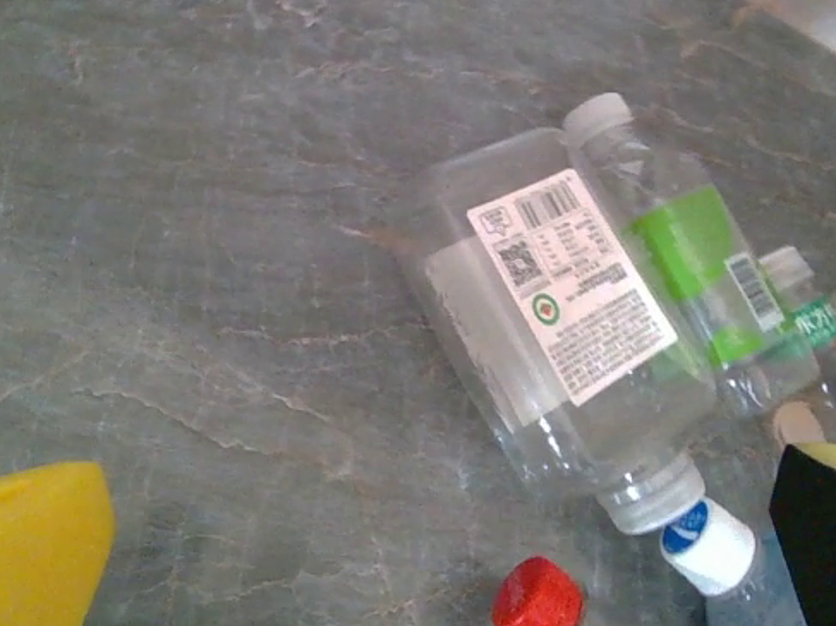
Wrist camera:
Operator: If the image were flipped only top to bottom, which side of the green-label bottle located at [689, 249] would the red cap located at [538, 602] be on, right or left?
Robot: Left.
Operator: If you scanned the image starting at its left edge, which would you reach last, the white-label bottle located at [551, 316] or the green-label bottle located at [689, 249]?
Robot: The green-label bottle.
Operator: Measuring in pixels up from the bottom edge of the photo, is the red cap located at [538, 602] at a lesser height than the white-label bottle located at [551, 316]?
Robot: Yes.
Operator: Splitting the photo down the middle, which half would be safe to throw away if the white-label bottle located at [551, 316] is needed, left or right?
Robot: Left.
